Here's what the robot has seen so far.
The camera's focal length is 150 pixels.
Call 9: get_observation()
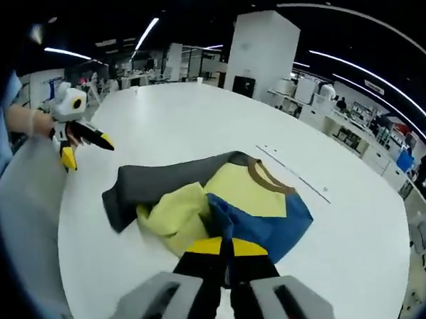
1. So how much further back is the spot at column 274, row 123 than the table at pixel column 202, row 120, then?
10.1 cm
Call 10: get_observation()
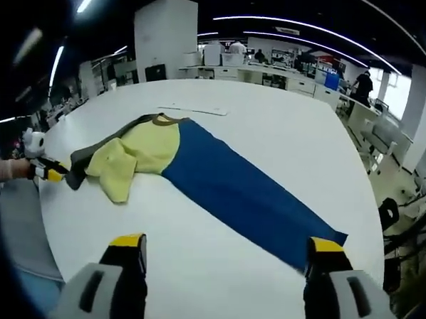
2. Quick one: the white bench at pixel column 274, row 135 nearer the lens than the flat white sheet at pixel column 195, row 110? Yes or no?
Yes
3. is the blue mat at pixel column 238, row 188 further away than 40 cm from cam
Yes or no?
No
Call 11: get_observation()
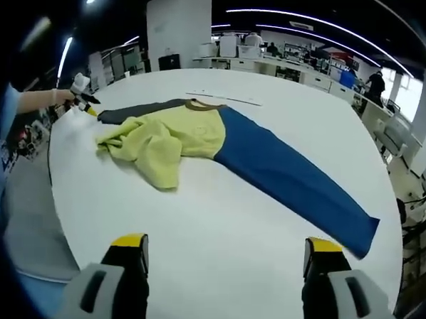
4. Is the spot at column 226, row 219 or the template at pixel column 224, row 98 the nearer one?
The spot at column 226, row 219
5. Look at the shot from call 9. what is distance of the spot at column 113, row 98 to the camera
93.3 cm
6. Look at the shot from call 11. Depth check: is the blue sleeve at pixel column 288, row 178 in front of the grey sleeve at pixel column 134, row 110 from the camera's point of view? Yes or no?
Yes
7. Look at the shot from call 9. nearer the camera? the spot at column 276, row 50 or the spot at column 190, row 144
The spot at column 190, row 144
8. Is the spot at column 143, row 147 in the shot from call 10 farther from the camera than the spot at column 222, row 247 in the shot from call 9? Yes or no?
Yes
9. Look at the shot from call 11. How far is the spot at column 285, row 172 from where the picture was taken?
21.6 cm
